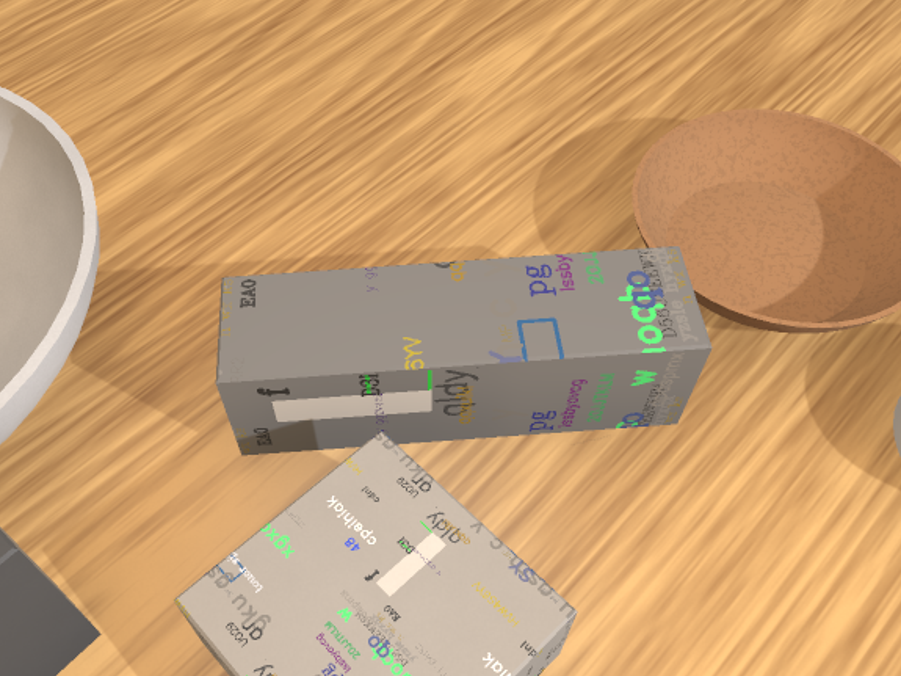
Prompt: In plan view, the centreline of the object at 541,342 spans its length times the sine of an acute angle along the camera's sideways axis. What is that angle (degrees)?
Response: 82

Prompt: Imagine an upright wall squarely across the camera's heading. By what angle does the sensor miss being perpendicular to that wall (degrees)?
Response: 36

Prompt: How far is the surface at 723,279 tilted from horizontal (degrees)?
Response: 0

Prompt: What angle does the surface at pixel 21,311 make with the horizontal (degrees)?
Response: 38

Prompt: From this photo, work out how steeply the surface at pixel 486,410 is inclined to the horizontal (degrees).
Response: 90

